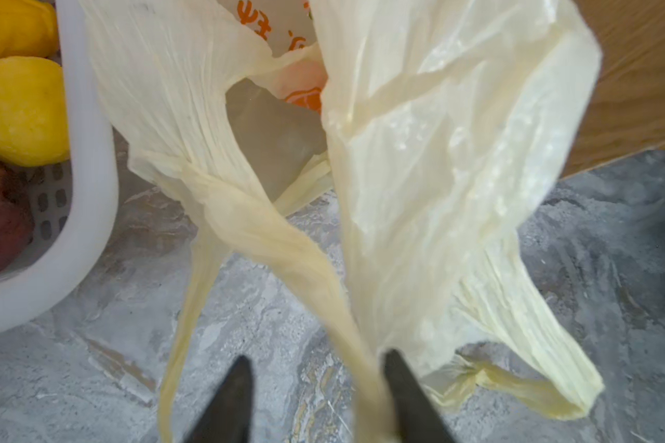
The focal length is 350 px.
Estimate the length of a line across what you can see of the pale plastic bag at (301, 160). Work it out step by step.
Physical span ≈ 12.1 cm
Edge pixels: (130, 160), (563, 160)
Span in pixels = 563 − 130 = 433 px
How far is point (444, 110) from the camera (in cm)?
7.3
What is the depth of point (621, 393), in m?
0.24
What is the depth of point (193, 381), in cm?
19.9
